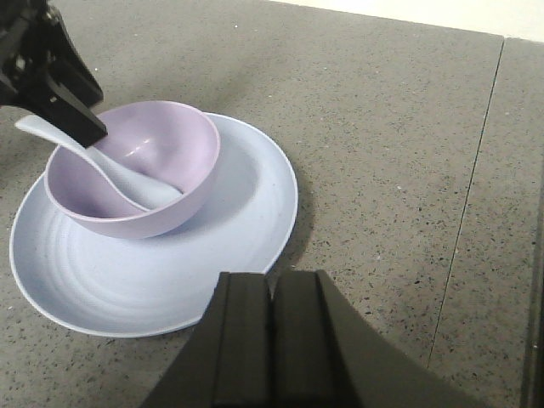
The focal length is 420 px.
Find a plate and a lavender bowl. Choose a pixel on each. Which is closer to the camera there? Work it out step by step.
Plate: at (100, 285), depth ~ 31.6 cm
Lavender bowl: at (167, 140), depth ~ 38.5 cm
Comparison: 31.6 < 38.5
Closer: plate
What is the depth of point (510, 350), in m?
0.280
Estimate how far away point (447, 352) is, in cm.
28.1
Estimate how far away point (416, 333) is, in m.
0.290
